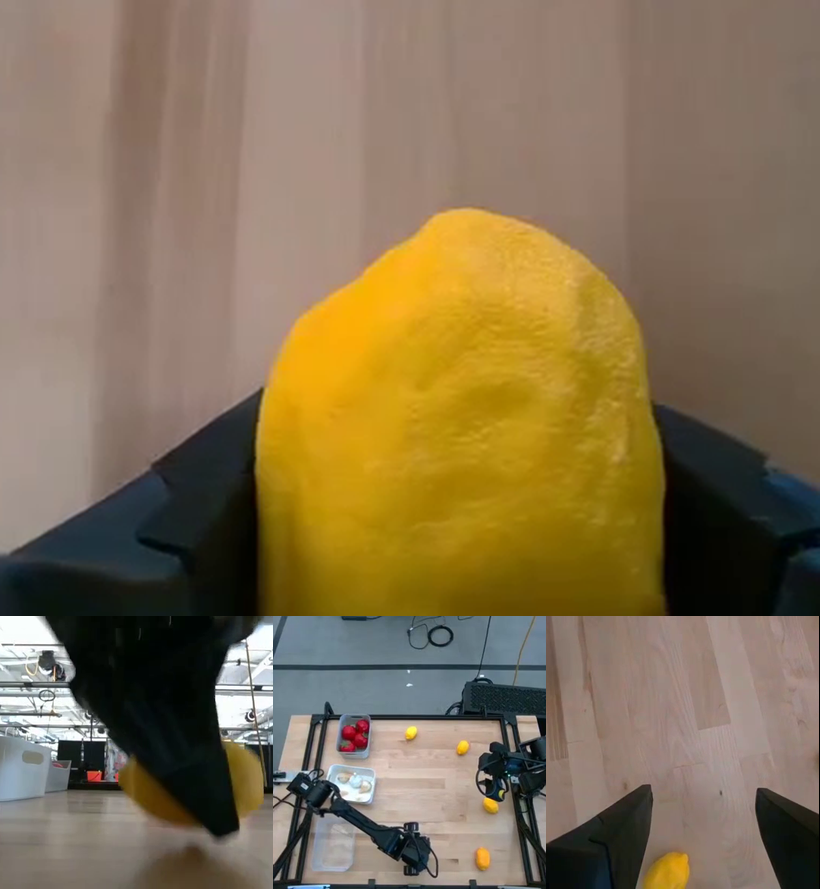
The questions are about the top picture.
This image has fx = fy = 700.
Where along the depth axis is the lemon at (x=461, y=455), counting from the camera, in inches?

Estimated at 2.8 in.

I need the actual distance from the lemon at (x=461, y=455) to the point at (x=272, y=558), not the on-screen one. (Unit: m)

Best guess: 0.024 m.

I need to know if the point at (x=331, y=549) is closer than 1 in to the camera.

no

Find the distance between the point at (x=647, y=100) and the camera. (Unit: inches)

Looks like 5.0 in.

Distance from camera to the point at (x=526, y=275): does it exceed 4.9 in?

no

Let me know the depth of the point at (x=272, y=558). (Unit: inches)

3.0 in from the camera.

